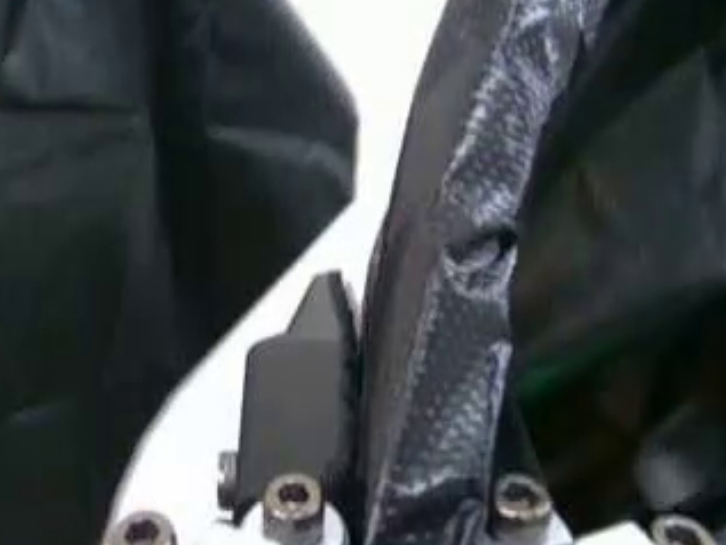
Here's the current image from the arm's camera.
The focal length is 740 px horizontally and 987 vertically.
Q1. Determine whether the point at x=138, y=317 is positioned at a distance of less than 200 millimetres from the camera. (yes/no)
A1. no

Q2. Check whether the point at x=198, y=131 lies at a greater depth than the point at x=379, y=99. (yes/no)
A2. no

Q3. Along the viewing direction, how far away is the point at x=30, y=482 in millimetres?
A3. approximately 388 millimetres

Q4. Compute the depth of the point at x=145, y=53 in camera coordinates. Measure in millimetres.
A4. approximately 399 millimetres

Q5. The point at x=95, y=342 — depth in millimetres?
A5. approximately 406 millimetres

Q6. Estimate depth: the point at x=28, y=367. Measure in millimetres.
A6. approximately 379 millimetres

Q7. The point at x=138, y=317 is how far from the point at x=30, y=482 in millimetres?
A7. approximately 90 millimetres

